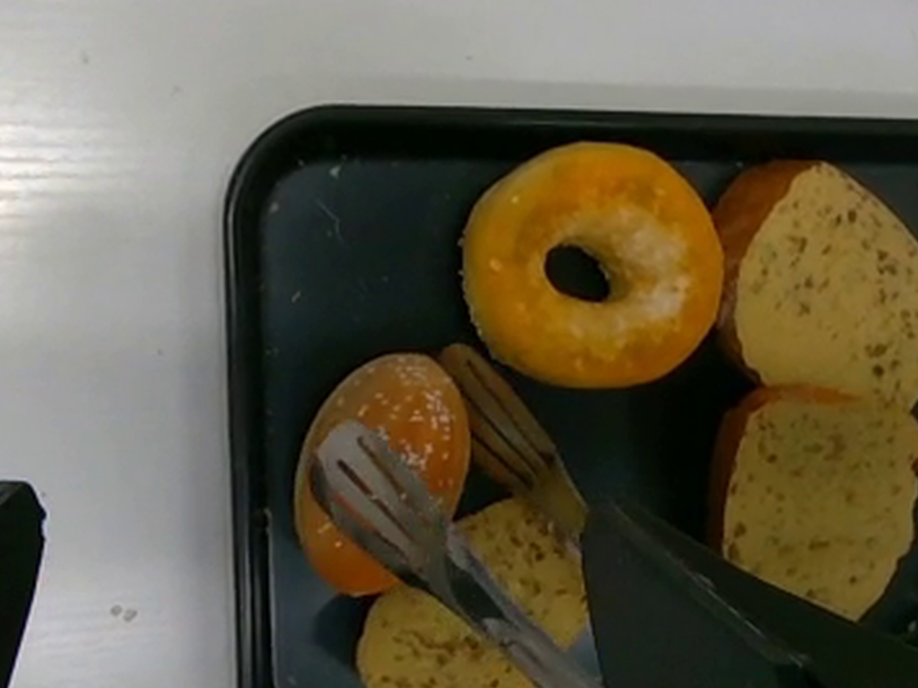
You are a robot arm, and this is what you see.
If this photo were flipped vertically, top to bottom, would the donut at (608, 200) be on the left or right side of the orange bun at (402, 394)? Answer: right
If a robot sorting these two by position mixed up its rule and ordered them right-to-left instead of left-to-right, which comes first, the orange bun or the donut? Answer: the donut
